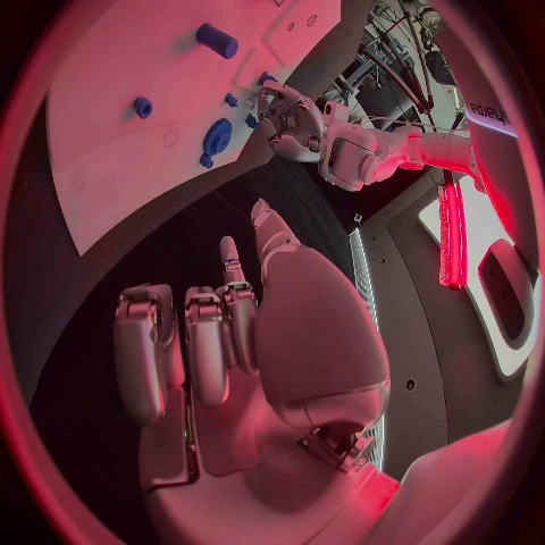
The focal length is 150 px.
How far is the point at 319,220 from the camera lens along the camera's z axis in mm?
1913

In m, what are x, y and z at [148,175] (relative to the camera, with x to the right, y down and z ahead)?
(-0.160, -0.104, 0.152)

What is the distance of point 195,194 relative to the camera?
34.4cm

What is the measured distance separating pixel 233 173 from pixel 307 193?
179.0 centimetres

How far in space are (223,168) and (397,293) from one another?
1755mm

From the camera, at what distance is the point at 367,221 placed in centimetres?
233.0

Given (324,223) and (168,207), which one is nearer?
(168,207)

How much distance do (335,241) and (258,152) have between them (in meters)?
1.801

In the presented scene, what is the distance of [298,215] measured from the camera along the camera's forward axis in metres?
1.586

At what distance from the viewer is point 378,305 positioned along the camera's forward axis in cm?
138.0

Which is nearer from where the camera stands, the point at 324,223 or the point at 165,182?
the point at 165,182

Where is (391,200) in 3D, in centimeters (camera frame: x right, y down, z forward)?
(218.2, -102.3, 208.0)

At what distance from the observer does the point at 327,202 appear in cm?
242.9

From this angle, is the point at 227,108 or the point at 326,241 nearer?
the point at 227,108

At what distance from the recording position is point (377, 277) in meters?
1.587

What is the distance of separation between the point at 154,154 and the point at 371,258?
231.2 cm

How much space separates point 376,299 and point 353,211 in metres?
1.466

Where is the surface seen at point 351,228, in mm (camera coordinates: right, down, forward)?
(1502, -630, 2479)

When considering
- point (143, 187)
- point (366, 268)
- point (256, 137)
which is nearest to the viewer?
point (143, 187)

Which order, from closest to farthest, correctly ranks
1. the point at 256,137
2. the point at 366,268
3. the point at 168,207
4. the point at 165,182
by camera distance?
the point at 165,182 < the point at 168,207 < the point at 256,137 < the point at 366,268

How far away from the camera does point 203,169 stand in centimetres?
27.7

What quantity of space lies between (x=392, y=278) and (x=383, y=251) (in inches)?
17.35

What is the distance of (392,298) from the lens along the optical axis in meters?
1.279
